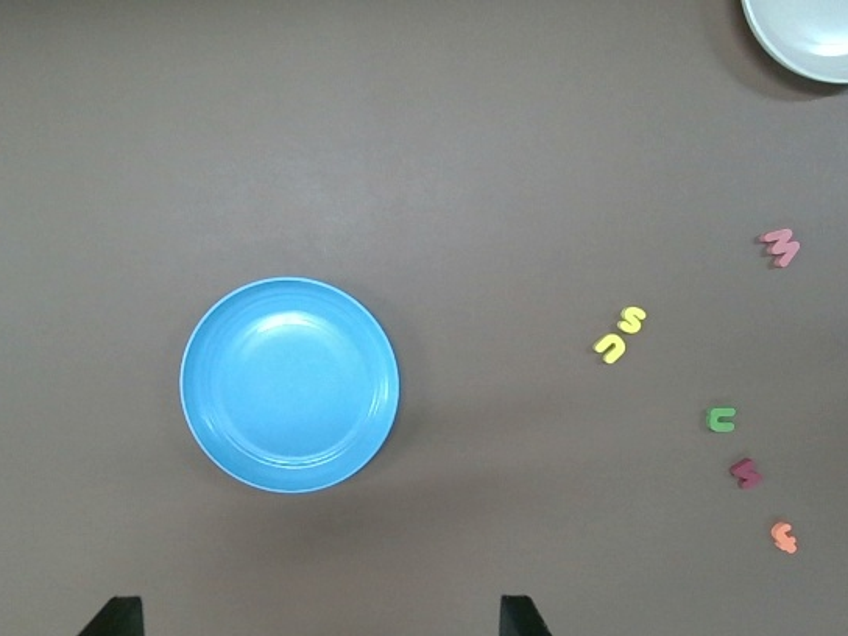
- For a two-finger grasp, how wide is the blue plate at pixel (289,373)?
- 7.7 inches
